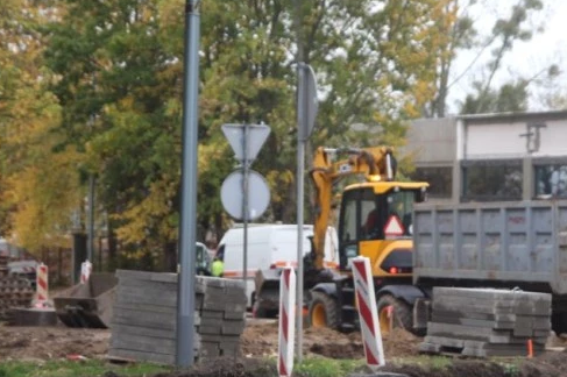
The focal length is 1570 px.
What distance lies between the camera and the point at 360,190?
87.6 ft

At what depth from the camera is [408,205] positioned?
26.7 meters

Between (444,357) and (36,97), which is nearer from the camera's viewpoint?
(444,357)

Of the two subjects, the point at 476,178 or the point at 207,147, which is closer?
the point at 207,147

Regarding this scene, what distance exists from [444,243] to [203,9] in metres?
16.1

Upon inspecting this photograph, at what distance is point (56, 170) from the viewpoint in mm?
49470

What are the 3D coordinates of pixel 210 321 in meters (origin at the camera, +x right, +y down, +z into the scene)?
(-0.81, 1.48, 17.43)

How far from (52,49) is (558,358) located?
28510mm

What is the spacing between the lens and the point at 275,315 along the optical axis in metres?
37.2

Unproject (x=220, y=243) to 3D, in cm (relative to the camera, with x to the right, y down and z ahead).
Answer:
(-160, 141, 4000)

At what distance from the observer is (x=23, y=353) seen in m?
21.0

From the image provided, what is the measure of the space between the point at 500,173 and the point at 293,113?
1052cm

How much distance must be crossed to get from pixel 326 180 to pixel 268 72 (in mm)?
11946

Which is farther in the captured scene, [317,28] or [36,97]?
[317,28]

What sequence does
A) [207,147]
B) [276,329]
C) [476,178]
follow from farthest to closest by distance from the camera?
[476,178]
[207,147]
[276,329]

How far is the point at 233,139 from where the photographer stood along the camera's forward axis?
18.1 metres

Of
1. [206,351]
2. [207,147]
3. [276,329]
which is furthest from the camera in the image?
[207,147]

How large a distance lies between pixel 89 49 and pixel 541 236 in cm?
2440

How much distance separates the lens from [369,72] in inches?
1542

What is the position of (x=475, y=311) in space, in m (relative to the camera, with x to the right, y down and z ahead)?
(2.29, 1.46, 18.74)

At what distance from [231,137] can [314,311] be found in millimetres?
9724

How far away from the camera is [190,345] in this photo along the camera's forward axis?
54.3 feet

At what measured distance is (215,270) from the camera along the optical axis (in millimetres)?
38671
